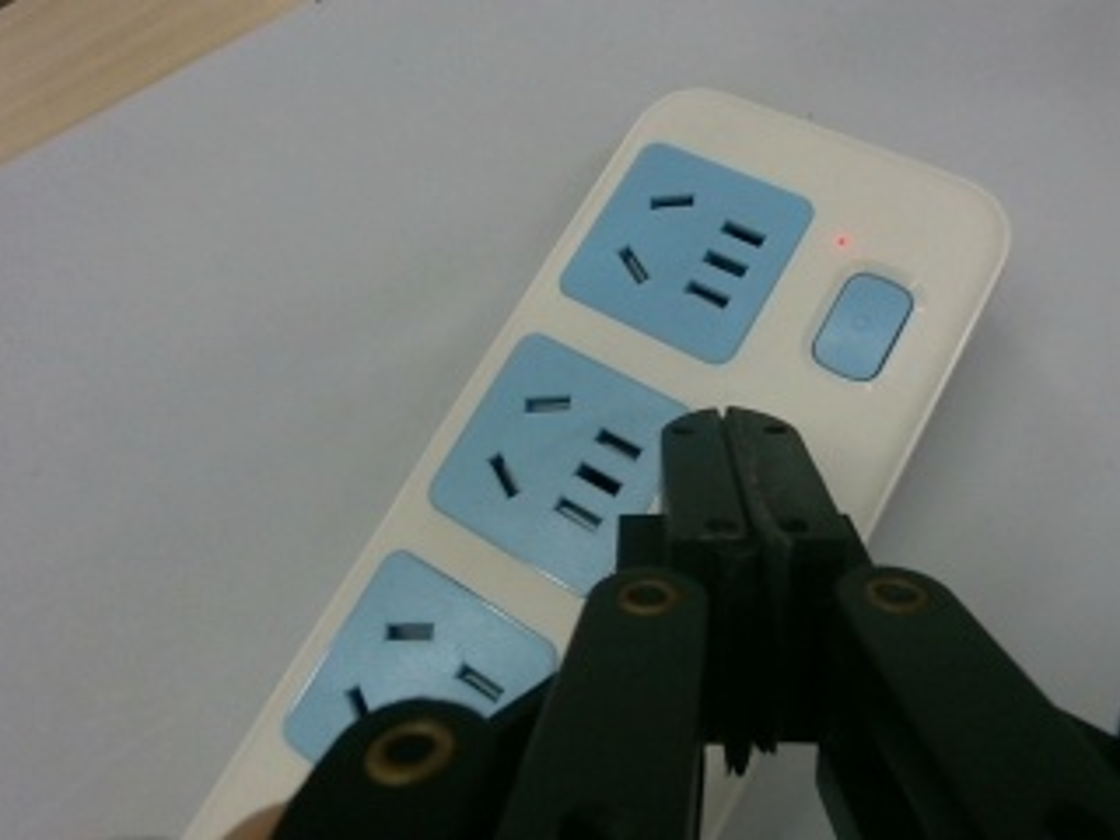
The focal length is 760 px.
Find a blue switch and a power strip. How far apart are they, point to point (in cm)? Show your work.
Blue switch: at (855, 341), depth ≈ 12.1 cm
Power strip: at (768, 278), depth ≈ 12.6 cm
Gap across the image ≈ 1.7 cm
Depth gap = 12.6 - 12.1 = 0.5 cm
Distance = sqrt(gap across the image^2 + depth gap^2) = sqrt(1.7^2 + 0.5^2) = 1.8 cm
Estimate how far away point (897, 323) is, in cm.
12.1
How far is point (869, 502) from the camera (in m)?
0.11
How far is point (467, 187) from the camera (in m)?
0.18
